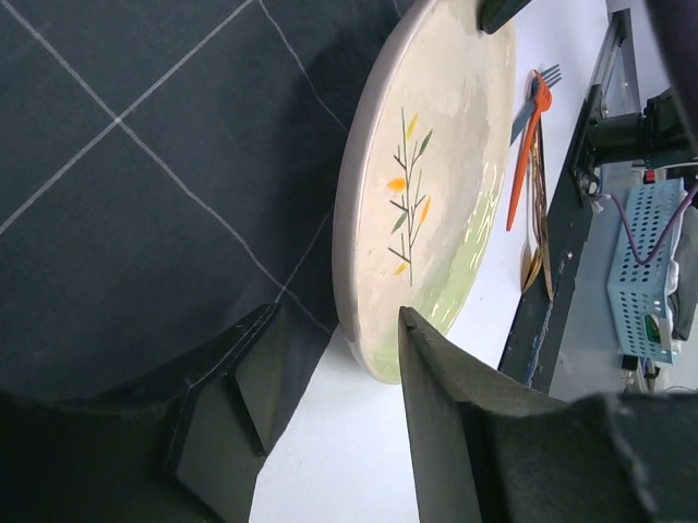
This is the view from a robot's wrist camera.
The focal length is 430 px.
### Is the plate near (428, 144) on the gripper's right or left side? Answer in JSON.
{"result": "right"}

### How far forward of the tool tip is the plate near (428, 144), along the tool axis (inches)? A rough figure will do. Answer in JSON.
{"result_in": 3}

